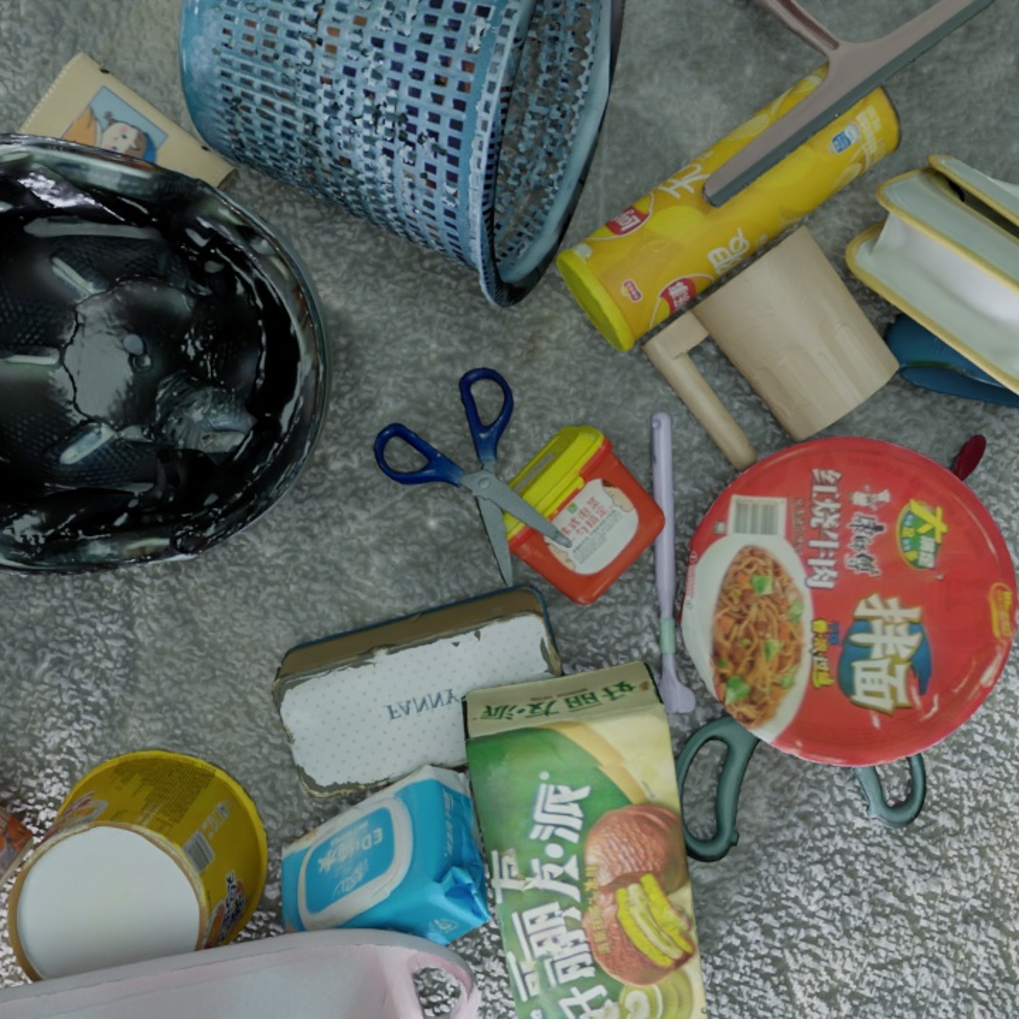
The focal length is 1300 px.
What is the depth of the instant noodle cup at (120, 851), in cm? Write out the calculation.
Edges: (18, 871), (267, 871)
Actual span across the line of sight ≈ 14.5 cm
Span in the image = 267 − 18 = 249 px
Distance = focal length × actual span / span in the image = 1300 × 14.5 / 249 = 75.7 cm
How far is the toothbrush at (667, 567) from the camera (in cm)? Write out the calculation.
Edges: (653, 417), (678, 715)
Actual span across the line of sight ≈ 18.8 cm
Span in the image = √((678 − 653)² + (715 − 417)²) = 299 px
Distance = focal length × actual span / span in the image = 1300 × 18.8 / 299 = 81.7 cm
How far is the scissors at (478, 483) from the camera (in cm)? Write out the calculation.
Edges: (459, 382), (570, 547)
Actual span across the line of sight ≈ 11.6 cm
Span in the image = √((570 − 459)² + (547 − 382)²) = 199 px
Distance = focal length × actual span / span in the image = 1300 × 11.6 / 199 = 75.8 cm
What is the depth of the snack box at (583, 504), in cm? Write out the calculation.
Edges: (526, 565), (626, 466)
Actual span across the line of sight ≈ 8.5 cm
Span in the image = √((626 − 526)² + (565 − 466)²) = 141 px
Distance = focal length × actual span / span in the image = 1300 × 8.5 / 141 = 78.4 cm
